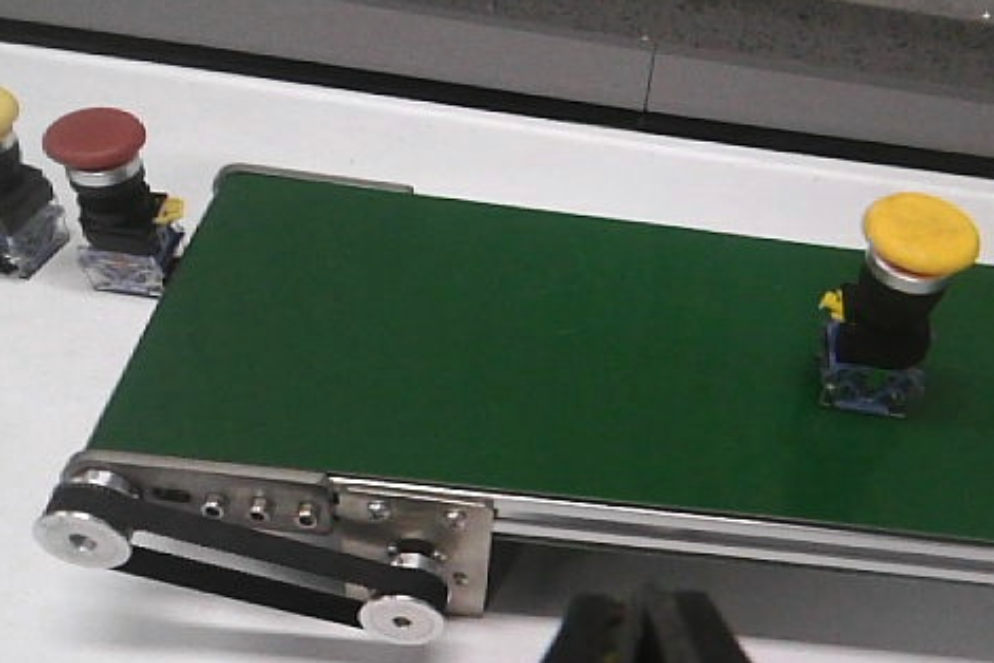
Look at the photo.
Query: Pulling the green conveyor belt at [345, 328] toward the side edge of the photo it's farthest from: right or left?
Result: right
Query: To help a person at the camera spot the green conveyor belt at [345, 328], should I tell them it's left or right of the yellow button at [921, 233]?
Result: left
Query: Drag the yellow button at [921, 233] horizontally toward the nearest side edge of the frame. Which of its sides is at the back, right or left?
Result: left
